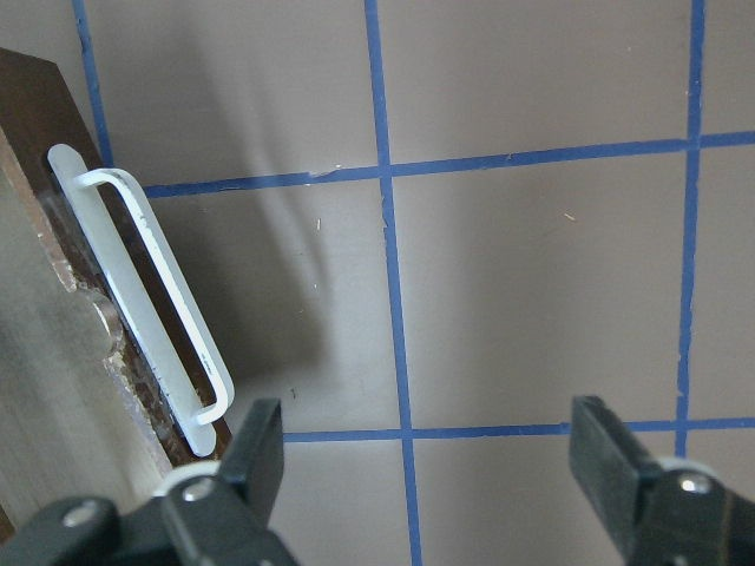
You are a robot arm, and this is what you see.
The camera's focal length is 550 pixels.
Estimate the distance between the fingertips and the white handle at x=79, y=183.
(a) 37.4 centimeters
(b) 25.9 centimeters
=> (b)
